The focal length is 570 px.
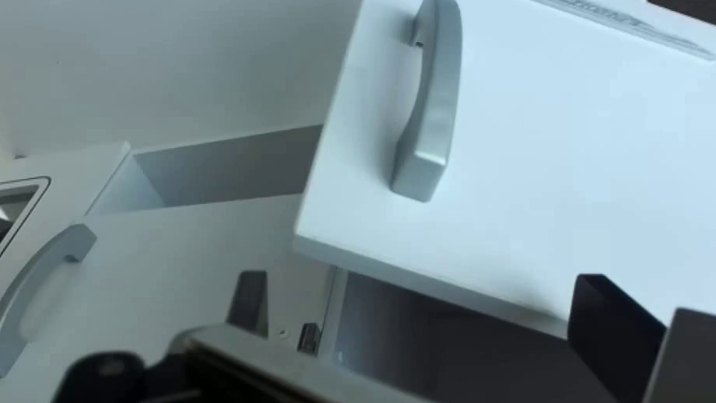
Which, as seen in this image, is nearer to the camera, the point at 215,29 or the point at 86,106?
the point at 215,29

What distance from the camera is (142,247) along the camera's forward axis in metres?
0.41

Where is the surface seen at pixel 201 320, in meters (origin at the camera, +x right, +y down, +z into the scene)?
(-0.095, 0.073, 0.340)

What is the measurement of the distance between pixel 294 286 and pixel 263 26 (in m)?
0.28

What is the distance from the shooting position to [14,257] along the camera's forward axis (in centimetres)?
44.1

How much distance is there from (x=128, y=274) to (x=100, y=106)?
284 millimetres

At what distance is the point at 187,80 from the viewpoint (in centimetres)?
56.2

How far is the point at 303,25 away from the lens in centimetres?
50.7

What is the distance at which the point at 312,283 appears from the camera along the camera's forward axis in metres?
0.34

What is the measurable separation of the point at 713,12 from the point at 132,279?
127.3 centimetres

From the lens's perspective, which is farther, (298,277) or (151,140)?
(151,140)

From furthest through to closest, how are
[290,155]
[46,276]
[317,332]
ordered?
[290,155], [46,276], [317,332]

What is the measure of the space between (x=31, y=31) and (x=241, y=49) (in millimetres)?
219

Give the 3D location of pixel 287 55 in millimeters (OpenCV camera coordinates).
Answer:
(-66, -135, 529)

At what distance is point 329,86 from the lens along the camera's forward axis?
1.791 ft

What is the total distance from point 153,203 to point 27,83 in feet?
0.65

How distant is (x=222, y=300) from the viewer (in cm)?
34.8

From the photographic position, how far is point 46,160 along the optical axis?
55.7 cm

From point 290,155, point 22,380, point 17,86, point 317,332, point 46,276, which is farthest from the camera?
point 17,86

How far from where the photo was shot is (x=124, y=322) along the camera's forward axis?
0.36 m

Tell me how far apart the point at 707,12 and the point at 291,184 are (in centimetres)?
108.0

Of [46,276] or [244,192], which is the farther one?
[244,192]

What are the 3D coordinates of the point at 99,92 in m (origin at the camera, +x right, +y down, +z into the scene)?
(-0.275, -0.116, 0.589)
